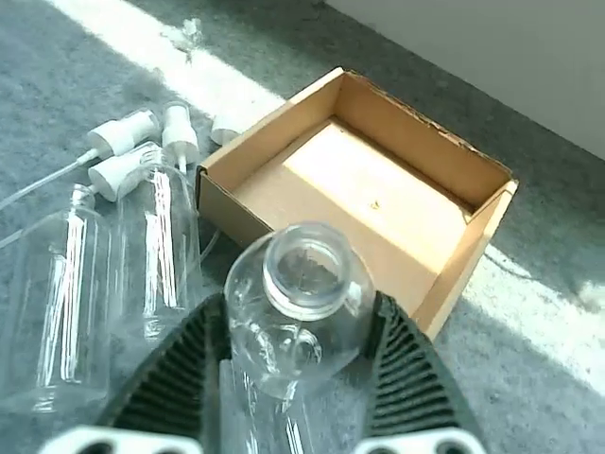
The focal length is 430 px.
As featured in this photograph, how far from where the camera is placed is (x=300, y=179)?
0.279 meters

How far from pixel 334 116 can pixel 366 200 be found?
0.250 ft

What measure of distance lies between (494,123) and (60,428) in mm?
365

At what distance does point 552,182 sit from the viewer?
340 millimetres

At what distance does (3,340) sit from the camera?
19.2 centimetres

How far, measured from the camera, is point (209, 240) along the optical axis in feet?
0.796

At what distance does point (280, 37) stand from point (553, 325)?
29.9 cm

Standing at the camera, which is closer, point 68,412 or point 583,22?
point 68,412

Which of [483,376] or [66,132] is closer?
[483,376]

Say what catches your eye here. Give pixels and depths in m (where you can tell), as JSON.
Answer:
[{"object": "box", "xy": [416, 156], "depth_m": 0.308}, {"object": "clear bottle", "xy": [301, 275]}]

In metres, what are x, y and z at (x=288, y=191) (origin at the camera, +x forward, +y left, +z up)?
(0.271, 0.016, 0.023)

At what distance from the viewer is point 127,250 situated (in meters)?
0.228

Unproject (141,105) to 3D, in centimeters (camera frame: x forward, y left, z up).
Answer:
(28.5, 11.5, 8.1)

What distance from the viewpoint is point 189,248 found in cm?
23.7

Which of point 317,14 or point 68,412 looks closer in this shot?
point 68,412

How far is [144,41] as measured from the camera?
31.9cm

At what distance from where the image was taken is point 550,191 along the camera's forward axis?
0.334 m

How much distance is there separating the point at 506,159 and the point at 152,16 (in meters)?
0.302
